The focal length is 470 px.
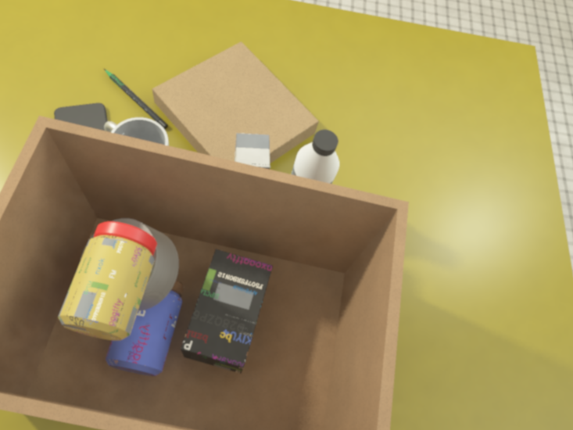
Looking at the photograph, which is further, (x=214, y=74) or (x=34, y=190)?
(x=214, y=74)

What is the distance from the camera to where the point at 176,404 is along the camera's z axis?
1.869ft

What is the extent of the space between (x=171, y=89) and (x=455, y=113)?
487 millimetres

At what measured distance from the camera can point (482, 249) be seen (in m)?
0.72

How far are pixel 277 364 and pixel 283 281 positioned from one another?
0.11 m

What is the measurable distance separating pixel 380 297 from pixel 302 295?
20.0 centimetres

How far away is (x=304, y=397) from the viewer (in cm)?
59.3

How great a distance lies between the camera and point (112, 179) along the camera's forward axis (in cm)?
53.6

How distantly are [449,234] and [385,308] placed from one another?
1.093ft

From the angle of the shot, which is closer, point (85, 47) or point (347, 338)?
point (347, 338)

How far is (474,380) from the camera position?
0.64 metres

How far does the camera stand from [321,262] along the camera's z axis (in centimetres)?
64.9

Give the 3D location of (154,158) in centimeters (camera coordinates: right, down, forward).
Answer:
(-13.4, -5.7, 47.5)

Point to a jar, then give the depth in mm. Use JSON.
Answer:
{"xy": [109, 282], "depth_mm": 433}

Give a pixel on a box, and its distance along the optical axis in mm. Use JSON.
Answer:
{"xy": [234, 105], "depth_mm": 728}

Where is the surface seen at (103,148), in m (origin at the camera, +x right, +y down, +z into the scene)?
(-0.186, -0.067, 0.477)

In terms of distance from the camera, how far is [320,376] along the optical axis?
1.989ft

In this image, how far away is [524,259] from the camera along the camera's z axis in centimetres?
72.4

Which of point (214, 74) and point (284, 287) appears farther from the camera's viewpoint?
point (214, 74)
